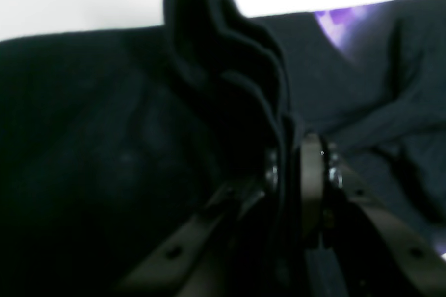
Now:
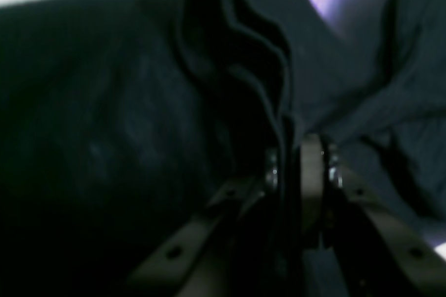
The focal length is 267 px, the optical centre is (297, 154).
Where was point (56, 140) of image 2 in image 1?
[97, 148]
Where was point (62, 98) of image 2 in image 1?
[104, 112]
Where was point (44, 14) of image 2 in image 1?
[92, 45]
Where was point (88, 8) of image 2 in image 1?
[127, 39]
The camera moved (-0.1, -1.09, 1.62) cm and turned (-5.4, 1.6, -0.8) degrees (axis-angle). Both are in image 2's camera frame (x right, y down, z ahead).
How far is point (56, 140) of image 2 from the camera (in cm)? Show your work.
Same point in image 1: (97, 148)
Lens distortion: small
With the camera's turn undone = (97, 148) rotated by (5.4, -1.6, 0.8) degrees = (84, 119)
Shift in x = 84 - 56 = 28 px
Pixels from centre = 84 - 297 = -213 px
Depth = (focal length * move right - pixels from centre * move ahead) / shift = (267 * (-0.1) - (-213) * 1.62) / 28 = (-26.7 - (-345.06)) / 28 = 318.36 / 28 = 11.4 cm
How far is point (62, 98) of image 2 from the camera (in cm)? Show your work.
Same point in image 1: (104, 112)
Lens distortion: small
With the camera's turn undone = (104, 112) rotated by (5.4, -1.6, 0.8) degrees = (89, 82)
Shift in x = 89 - 62 = 27 px
Pixels from centre = 89 - 297 = -208 px
Depth = (focal length * move right - pixels from centre * move ahead) / shift = (267 * (-0.1) - (-208) * 1.62) / 27 = (-26.7 - (-336.96)) / 27 = 310.26 / 27 = 11.5 cm
